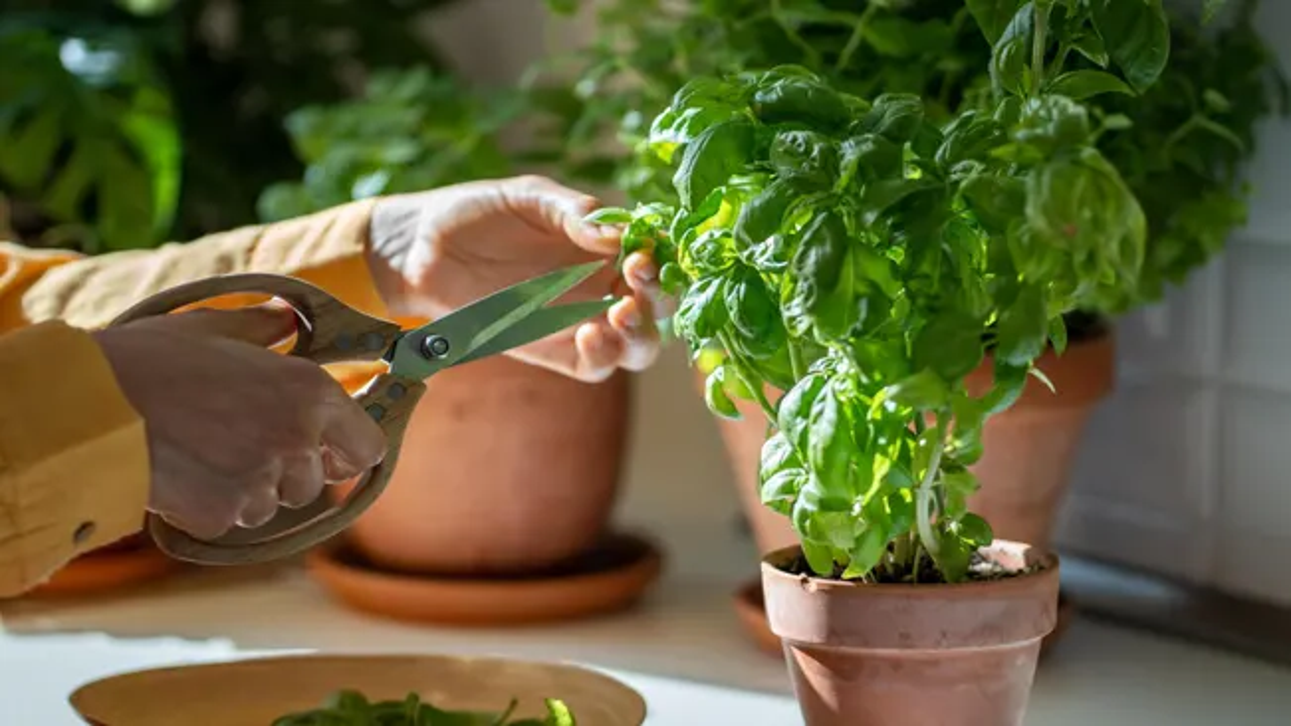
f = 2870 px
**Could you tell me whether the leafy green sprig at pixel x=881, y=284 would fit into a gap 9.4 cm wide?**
no

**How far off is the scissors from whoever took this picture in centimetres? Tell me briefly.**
Looks like 121 cm.

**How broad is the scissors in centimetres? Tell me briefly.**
Something like 8 cm.

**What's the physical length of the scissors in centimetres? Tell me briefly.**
Probably 22 cm.

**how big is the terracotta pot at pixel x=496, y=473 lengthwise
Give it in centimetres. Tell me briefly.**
Around 16 cm long.

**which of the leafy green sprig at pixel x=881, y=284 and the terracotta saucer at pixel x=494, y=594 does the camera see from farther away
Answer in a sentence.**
The terracotta saucer sits farther back.

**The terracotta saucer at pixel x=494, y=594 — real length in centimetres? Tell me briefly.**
18 cm or so.

